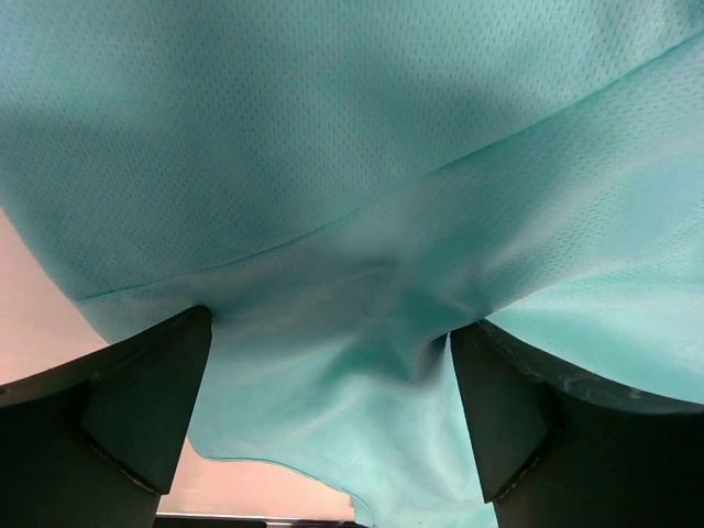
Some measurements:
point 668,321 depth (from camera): 157 mm
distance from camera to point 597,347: 168 mm
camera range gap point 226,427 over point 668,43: 122 mm
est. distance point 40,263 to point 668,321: 212 mm
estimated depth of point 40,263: 126 mm
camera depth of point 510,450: 95 mm
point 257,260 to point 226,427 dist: 119 mm
